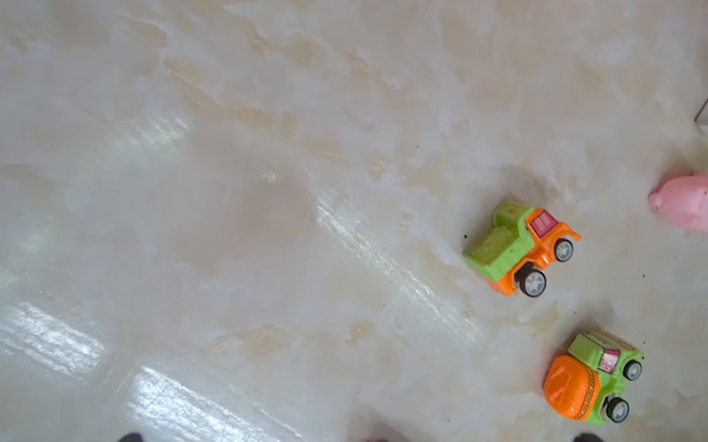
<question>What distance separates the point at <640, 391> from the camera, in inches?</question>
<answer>Approximately 11.7in.</answer>
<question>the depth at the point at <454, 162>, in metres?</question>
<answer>0.228m, roughly.</answer>
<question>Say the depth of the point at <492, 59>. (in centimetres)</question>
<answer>Close to 22.4cm.</answer>
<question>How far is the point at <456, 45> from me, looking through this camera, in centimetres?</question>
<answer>Roughly 21.7cm.</answer>
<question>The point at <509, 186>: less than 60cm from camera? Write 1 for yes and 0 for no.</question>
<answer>1</answer>
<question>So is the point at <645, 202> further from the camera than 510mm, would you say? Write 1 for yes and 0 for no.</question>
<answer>0</answer>
